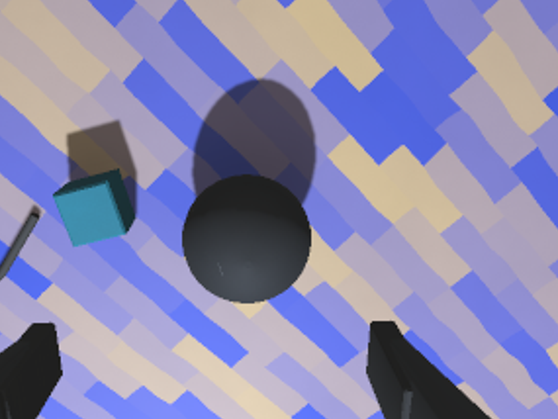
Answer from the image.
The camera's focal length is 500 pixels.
camera depth of the block seen at x=94, y=208: 24.5 cm
the spot at pixel x=551, y=61 distance from lens: 27.4 cm
the spot at pixel x=365, y=79/the ball seen at x=247, y=239 closer to camera: The ball seen at x=247, y=239
the spot at pixel x=553, y=132 depth estimate: 28.5 cm
